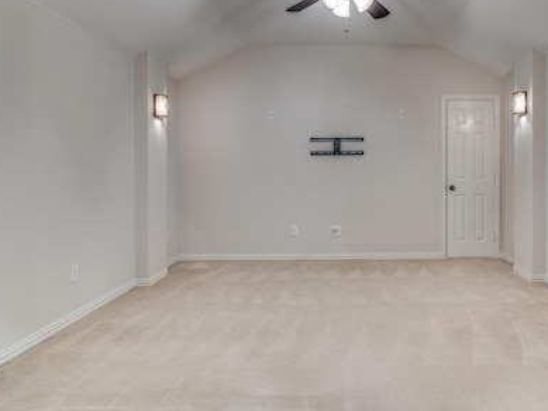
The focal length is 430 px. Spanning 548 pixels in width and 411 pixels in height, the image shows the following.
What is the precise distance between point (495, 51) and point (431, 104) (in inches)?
39.6

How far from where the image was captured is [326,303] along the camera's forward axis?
3794 mm

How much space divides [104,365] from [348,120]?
3760 millimetres

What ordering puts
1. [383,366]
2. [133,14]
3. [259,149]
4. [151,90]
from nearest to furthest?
[383,366]
[133,14]
[151,90]
[259,149]

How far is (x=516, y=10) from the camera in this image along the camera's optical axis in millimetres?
3395

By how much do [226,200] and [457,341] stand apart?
11.5 ft

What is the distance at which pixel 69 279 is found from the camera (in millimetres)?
3656

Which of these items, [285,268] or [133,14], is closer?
[133,14]

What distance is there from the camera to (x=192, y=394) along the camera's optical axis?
2.40 meters

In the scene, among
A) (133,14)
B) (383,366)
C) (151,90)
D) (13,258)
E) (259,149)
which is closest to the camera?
(383,366)

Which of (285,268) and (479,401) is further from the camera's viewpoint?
(285,268)

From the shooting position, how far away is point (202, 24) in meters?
4.34

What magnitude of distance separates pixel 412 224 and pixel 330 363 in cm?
310

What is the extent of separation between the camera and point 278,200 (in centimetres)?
556

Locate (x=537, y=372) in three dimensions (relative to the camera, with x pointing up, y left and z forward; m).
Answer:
(-0.95, -1.50, 2.34)

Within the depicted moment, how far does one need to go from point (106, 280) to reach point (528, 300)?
3753 millimetres

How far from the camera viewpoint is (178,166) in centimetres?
571

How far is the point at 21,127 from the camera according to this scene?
3.08 m

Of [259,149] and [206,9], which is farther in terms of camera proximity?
[259,149]

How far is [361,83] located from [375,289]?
2625mm

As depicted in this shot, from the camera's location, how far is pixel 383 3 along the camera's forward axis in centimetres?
383

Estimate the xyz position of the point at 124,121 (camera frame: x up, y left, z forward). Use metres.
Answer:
(0.83, 1.42, 4.43)

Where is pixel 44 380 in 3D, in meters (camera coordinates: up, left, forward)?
(-0.95, 1.23, 2.70)
